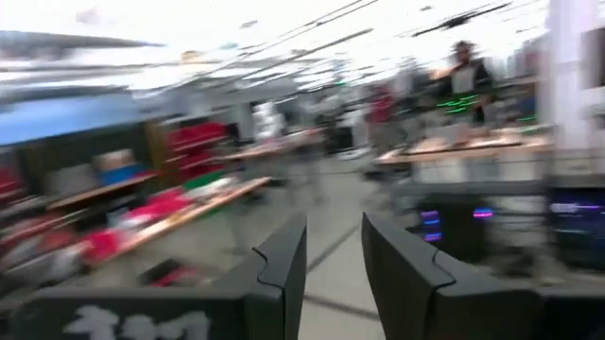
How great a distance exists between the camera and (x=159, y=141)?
4793 millimetres

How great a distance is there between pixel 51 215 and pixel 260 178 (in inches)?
68.12

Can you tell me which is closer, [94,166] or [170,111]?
[94,166]

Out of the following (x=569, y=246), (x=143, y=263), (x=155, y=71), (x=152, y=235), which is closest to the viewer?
(x=569, y=246)

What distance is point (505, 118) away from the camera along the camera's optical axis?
2444mm

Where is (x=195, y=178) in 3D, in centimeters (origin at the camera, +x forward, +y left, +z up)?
(492.0, 174.8, -11.2)

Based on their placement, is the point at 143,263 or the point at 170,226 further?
the point at 143,263

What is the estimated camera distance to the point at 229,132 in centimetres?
513.5

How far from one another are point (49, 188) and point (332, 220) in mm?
3476

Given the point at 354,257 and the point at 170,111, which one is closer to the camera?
the point at 354,257

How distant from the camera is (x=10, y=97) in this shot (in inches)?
146.98

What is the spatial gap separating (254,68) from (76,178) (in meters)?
3.020

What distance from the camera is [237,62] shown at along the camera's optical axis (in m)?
5.021

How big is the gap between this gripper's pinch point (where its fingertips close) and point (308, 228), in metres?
3.545

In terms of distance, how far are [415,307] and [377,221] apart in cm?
3.1

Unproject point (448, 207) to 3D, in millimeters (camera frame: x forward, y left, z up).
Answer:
(2259, -1074, -262)

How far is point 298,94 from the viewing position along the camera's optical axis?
16.955 feet

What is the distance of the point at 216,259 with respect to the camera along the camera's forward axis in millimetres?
3310

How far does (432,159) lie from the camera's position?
2.327 metres

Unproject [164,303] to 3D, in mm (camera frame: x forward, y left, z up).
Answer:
(35, 16, -15)

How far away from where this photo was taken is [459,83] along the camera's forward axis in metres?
2.511

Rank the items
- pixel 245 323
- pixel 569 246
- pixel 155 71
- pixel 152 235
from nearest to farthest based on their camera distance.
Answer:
pixel 245 323 < pixel 569 246 < pixel 152 235 < pixel 155 71

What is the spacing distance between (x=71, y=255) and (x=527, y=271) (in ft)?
9.761

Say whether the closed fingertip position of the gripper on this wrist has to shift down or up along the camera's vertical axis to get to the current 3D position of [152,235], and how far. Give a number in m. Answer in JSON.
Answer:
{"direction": "down", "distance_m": 0.449}

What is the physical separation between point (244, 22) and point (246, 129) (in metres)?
1.709

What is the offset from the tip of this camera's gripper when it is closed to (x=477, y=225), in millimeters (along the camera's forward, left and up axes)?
(2075, -1241, -364)

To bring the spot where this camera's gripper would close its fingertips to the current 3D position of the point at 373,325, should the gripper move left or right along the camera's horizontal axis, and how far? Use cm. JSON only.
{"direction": "right", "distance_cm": 42.8}
